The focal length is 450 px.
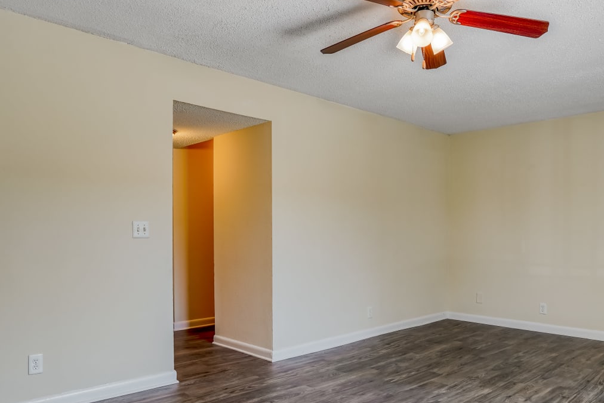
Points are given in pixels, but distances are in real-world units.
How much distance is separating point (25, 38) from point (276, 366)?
289 cm

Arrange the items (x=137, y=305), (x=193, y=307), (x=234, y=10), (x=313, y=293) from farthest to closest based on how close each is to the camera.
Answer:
(x=193, y=307) > (x=313, y=293) > (x=137, y=305) > (x=234, y=10)

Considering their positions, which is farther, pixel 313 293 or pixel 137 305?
pixel 313 293

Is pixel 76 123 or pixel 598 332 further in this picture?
pixel 598 332

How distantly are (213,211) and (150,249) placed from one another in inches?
80.0

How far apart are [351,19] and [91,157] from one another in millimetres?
1933

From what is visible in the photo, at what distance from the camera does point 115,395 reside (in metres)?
3.20

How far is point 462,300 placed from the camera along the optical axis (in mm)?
5646

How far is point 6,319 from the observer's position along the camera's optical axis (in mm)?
2879

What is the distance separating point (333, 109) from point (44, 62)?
8.05 feet

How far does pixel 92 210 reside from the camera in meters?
3.22

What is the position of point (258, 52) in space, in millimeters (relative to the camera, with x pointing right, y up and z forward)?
(-292, 1064, 3388)

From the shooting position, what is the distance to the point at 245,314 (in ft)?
14.4

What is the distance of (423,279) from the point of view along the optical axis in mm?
5461

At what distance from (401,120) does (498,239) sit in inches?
74.1

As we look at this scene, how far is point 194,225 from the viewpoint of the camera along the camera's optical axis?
5.65m

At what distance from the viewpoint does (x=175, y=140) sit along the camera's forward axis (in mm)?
5020

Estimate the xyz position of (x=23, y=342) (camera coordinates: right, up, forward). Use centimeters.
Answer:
(-166, -86, 292)

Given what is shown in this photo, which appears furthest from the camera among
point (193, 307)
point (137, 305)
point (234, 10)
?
point (193, 307)

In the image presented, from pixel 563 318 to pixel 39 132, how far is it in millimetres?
5099

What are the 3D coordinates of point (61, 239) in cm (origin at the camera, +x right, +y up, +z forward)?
(-151, -25, 309)

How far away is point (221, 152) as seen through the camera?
190 inches

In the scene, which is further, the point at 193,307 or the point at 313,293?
the point at 193,307
